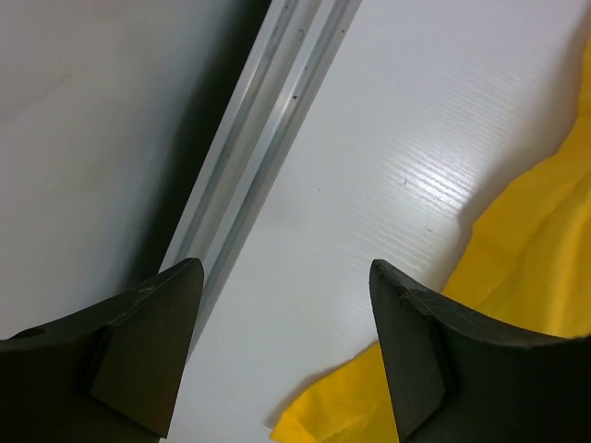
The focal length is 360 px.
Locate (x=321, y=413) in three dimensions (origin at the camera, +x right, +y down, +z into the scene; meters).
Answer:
(0.019, 0.167, 0.318)

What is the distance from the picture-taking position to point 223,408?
34.2cm

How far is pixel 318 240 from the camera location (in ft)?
0.953

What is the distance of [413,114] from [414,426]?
217 mm

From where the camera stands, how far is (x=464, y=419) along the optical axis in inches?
2.73

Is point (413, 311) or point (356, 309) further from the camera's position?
point (356, 309)

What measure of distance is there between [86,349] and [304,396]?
11.20 inches

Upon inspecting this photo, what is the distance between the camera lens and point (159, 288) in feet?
0.354

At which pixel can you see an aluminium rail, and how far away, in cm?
[268,111], 27.8 cm

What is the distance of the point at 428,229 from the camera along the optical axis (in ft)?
0.917

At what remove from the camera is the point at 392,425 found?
304mm

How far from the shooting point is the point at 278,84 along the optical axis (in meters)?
0.274

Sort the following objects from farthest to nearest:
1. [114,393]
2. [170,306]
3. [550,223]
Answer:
[550,223] → [170,306] → [114,393]

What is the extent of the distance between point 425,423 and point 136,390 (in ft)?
0.238

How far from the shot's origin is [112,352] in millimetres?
80

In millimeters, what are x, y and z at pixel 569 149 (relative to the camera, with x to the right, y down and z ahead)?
(189, -53, 252)

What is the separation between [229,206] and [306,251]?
0.241 ft

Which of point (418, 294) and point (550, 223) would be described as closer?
point (418, 294)
